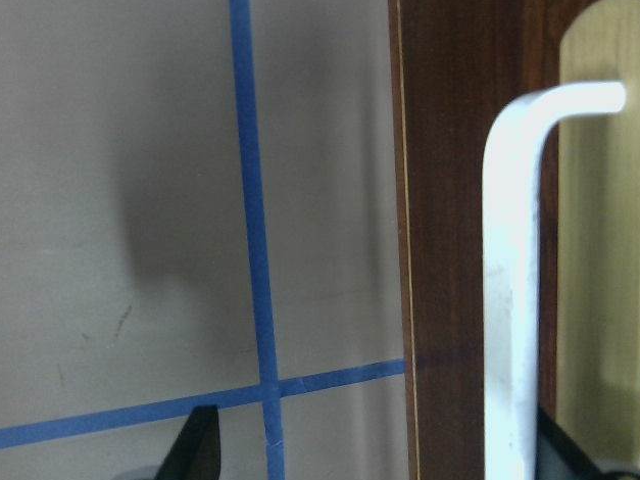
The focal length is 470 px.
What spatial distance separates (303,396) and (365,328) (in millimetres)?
53

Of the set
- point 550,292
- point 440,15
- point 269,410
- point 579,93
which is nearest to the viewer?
point 579,93

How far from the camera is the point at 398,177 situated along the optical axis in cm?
26.5

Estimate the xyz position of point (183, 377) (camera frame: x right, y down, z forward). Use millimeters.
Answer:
(-71, 72, 247)

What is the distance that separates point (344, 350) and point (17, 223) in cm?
17.7

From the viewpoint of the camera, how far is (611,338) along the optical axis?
0.409ft

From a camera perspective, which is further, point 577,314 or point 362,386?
point 362,386

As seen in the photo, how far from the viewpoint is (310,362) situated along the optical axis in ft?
0.877

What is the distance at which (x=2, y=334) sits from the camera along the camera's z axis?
0.220 m

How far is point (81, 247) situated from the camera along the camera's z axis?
22.5 centimetres

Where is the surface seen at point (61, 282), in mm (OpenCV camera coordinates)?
(-122, 20, 224)

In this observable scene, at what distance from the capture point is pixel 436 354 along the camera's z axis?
0.251 meters

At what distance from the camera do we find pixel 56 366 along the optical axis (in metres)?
0.228

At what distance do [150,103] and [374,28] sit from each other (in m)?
0.124

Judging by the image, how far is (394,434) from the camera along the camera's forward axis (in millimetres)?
290

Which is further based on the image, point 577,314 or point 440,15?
point 440,15

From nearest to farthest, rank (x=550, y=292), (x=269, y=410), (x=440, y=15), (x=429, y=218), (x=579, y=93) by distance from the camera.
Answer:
(x=579, y=93) < (x=550, y=292) < (x=440, y=15) < (x=429, y=218) < (x=269, y=410)

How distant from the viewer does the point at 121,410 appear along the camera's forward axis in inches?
9.44

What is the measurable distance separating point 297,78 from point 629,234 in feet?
0.578

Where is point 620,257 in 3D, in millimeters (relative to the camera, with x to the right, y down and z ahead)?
(77, 5, 121)

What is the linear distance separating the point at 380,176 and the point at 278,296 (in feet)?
0.289

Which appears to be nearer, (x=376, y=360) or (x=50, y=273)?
(x=50, y=273)
